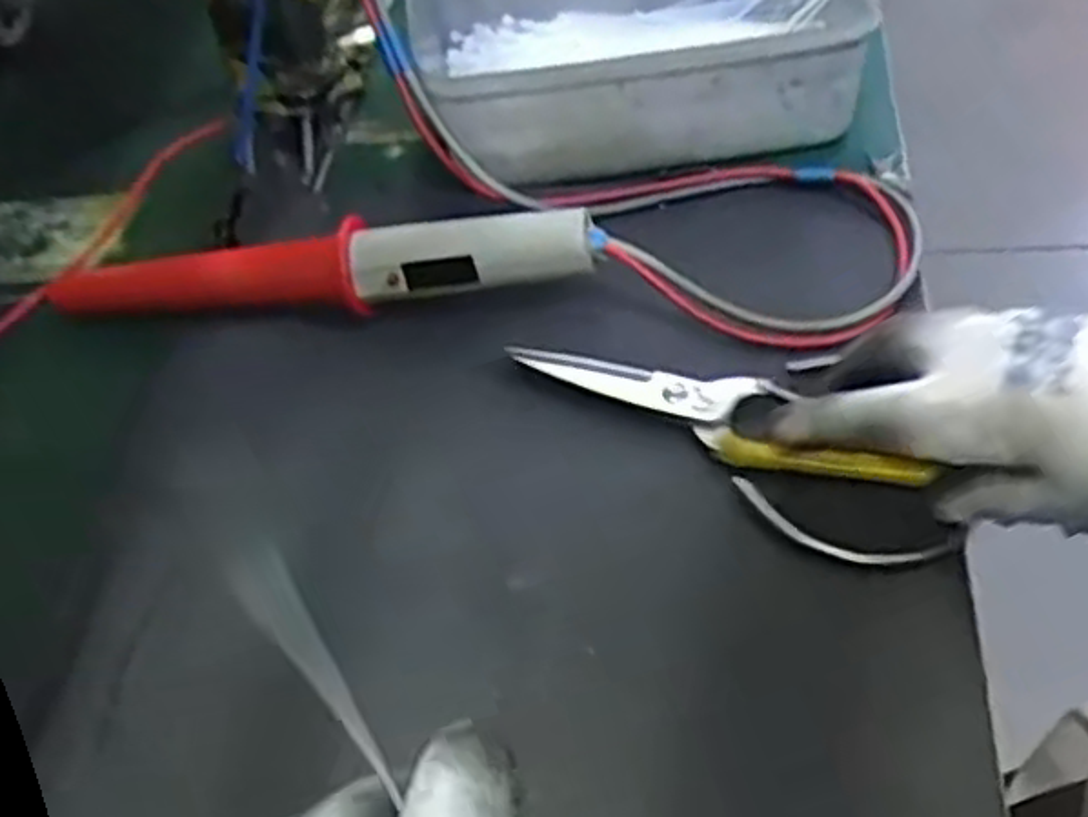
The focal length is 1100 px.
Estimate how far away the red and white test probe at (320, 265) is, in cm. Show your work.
Edge pixels: (69, 276), (596, 258)
True span ≈ 23.7 cm
Span in the image = √((596 - 69)² + (276 - 258)²) = 527 px
Depth = focal length × true span / span in the image = 1100 × 23.7 / 527 = 49.5 cm
